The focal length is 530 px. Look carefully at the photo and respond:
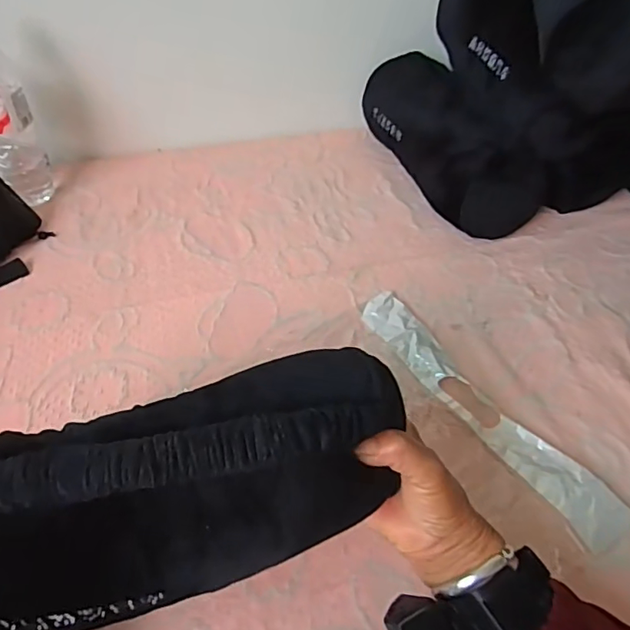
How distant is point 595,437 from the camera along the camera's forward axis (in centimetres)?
50.5

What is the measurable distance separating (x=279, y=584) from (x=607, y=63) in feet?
1.69

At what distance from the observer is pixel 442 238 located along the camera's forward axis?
2.259 feet

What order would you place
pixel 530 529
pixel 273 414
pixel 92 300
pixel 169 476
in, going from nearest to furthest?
pixel 169 476, pixel 273 414, pixel 530 529, pixel 92 300

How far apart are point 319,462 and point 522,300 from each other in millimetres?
422

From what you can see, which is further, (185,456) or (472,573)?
(472,573)

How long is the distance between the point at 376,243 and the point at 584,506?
36.1 cm

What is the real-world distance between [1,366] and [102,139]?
16.60 inches

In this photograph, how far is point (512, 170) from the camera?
64.6cm

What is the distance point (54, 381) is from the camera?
497 millimetres

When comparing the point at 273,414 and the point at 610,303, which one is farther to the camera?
the point at 610,303

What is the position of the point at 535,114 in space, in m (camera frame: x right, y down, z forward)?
(0.233, -0.216, 0.607)

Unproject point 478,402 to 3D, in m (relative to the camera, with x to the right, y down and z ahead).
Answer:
(0.147, 0.082, 0.511)

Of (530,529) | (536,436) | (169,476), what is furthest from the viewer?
(536,436)

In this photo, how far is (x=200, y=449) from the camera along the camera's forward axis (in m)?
0.25

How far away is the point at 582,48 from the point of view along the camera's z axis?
49.0 cm

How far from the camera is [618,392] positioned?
53.7cm

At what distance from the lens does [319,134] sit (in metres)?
0.85

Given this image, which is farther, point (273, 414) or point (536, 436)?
point (536, 436)

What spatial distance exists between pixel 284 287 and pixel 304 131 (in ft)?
1.24

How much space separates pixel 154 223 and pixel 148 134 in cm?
21.6

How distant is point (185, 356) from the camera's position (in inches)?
20.96

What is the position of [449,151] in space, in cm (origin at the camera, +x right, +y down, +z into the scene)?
(15.7, -19.9, 67.1)
